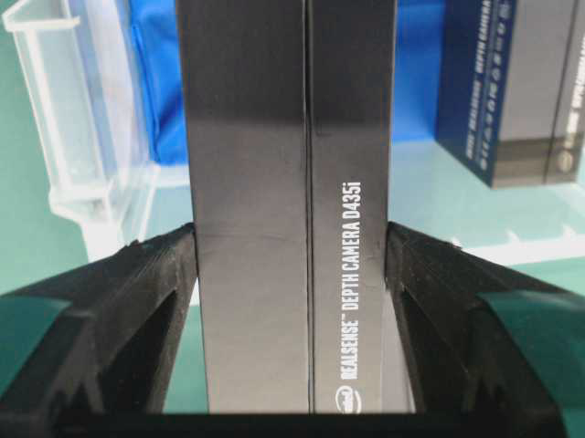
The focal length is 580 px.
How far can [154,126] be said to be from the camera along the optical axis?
1.222 ft

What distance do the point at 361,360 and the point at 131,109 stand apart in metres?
0.202

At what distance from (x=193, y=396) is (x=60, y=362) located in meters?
0.437

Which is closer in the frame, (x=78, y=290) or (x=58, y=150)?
(x=78, y=290)

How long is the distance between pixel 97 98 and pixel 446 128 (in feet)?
0.772

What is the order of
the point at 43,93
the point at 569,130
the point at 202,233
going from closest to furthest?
1. the point at 202,233
2. the point at 43,93
3. the point at 569,130

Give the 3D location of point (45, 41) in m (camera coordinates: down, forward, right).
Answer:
(-0.065, 0.218, -0.090)

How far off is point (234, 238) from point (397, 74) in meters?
0.272

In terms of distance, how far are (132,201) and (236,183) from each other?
15.7 centimetres

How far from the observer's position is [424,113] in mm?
404

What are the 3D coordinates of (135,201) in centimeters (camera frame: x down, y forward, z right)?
(-0.7, 30.5, -7.7)

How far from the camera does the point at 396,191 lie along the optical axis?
360 millimetres

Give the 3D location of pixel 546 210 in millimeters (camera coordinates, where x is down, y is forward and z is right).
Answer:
(-2, 319, 145)

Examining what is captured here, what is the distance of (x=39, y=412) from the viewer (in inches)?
2.98

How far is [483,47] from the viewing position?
32.5 centimetres

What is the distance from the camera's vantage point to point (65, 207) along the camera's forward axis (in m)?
0.245

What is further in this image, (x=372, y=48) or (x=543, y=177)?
(x=543, y=177)

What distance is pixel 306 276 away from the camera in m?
0.159

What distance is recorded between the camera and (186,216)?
1.114 feet

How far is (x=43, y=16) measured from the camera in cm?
21.6

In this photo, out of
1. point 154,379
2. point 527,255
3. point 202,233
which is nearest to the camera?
point 154,379

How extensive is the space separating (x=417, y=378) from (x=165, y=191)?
27.2 cm

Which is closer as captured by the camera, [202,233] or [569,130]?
[202,233]
